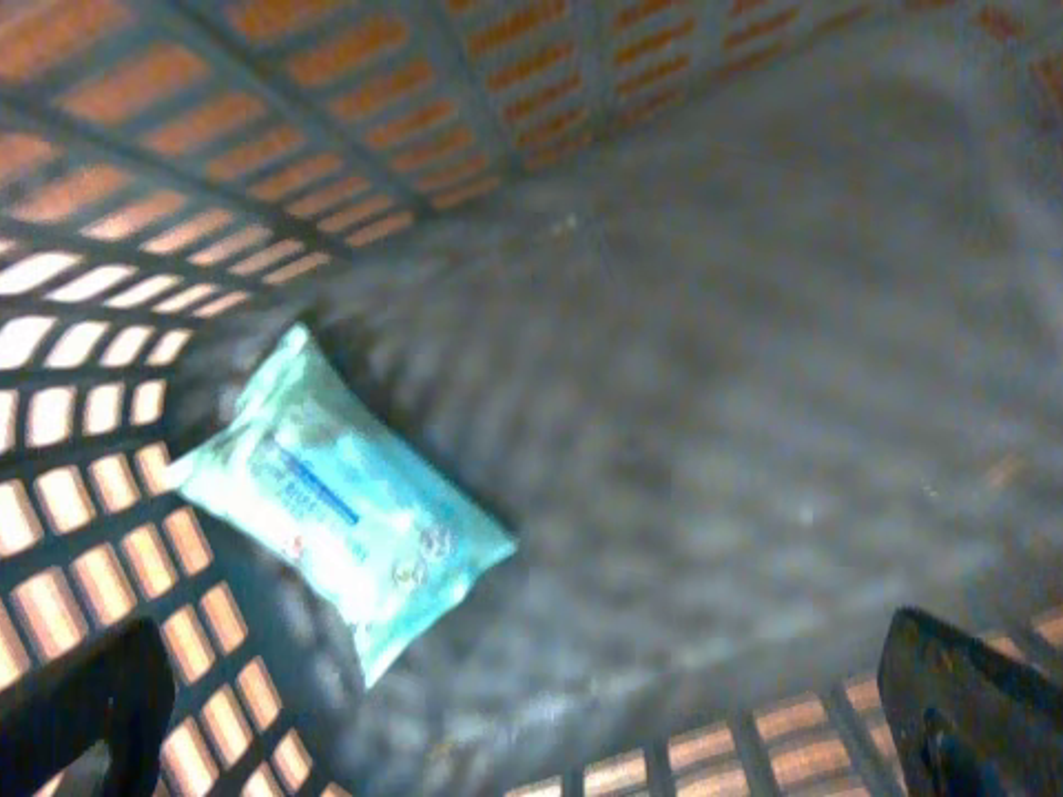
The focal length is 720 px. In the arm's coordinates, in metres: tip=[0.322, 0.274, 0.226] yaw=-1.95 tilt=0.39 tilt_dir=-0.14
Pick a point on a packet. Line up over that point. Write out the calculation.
Packet: at (304, 474)
Going straight down, the gripper lands at: (577, 443)
Error right in the picture ≈ -0.102 m
Error up in the picture ≈ -0.008 m
Picture right, in the arm's axes = (cos(yaw), sin(yaw)) = (cos(-1.95), sin(-1.95)) = (-0.370, -0.929)
Picture up, in the arm's axes = (-sin(yaw), cos(yaw)) = (0.929, -0.370)
Move = error right · picture right + error up · picture up = -0.102 · (-0.370, -0.929) + (-0.008) · (0.929, -0.370) = (0.030, 0.098) m
Target = tip + move = (0.322, 0.274) + (0.030, 0.098) = (0.352, 0.372) m
Length of the move = √(0.030² + 0.098²) = 0.102 m
Lined up before the move (within 0.02 m)? 0.102 ≥ 0.02, so no
